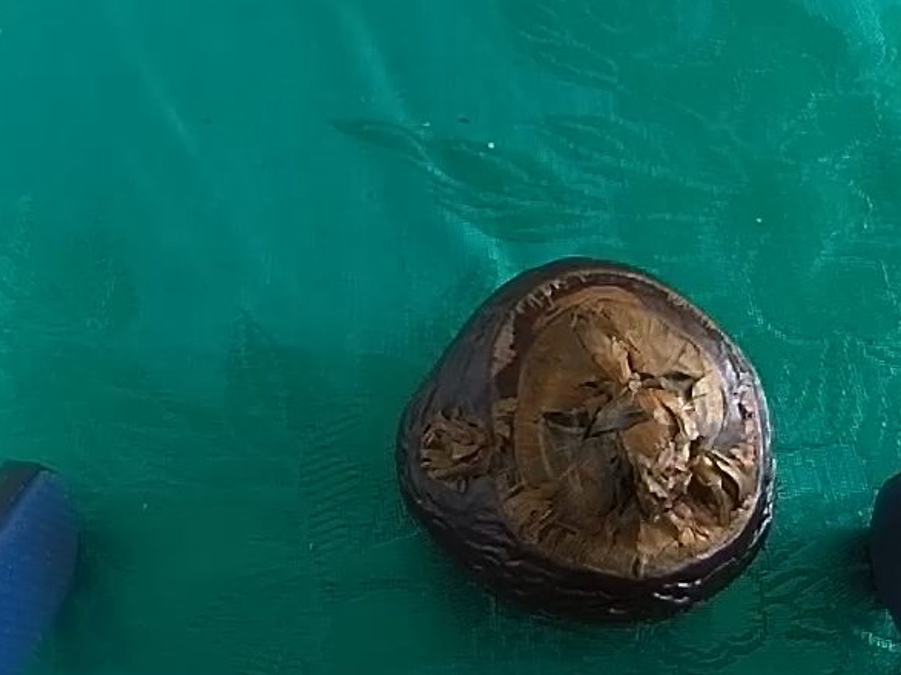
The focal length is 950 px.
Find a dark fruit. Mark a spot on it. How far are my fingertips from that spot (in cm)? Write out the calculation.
Where the fingertips would meet: at (468, 457), depth ≈ 13.1 cm
Dark fruit: at (585, 439), depth ≈ 9.4 cm
Forward = object depth − fingertip depth = 9.4 − 13.1 = -3.7 cm
Right of the fingertips ≈ 1.2 cm
Down from the fingertips ≈ -1.2 cm
Total distance = √(forward² + right² + down²) = √((-3.7)² + 1.2² + (-1.2)²) = 4.1 cm
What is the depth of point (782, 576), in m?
0.108
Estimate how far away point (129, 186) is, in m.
0.144
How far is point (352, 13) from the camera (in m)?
0.166
